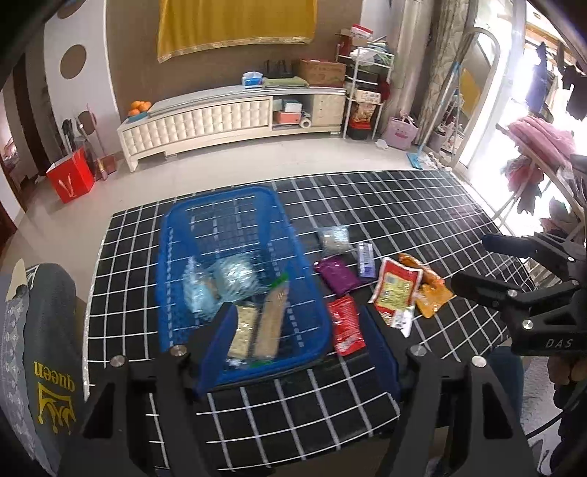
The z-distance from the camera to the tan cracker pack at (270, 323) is 0.29 m.
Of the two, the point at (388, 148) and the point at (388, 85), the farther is the point at (388, 148).
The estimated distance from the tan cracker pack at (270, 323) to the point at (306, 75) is 1.68 m.
